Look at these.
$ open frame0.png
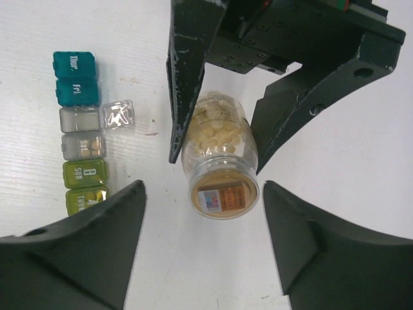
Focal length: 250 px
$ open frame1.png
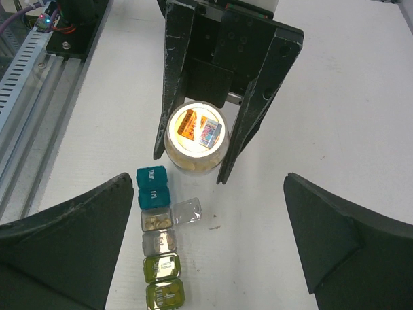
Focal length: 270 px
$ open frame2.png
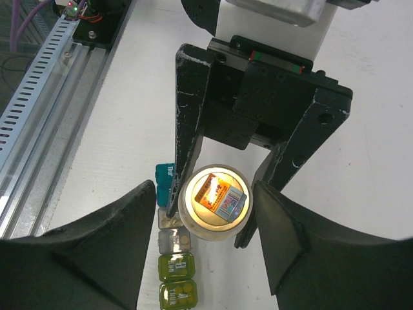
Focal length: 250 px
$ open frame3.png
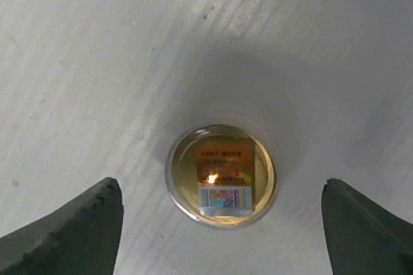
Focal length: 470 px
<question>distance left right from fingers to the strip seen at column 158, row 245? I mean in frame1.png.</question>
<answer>left: 63 mm</answer>
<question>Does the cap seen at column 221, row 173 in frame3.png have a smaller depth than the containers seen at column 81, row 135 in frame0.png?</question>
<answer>yes</answer>
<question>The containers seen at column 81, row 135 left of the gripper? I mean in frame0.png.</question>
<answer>yes</answer>
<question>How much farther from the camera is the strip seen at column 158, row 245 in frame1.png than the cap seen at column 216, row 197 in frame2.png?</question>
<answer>177 mm</answer>
